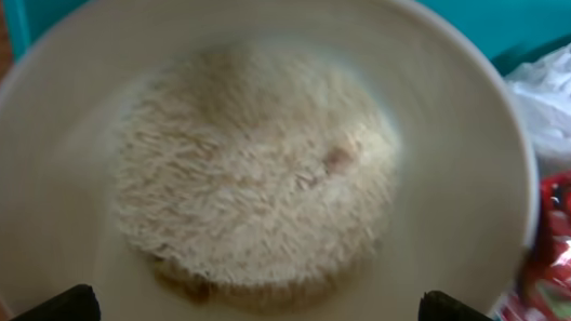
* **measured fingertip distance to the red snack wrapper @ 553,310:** 7.5 cm
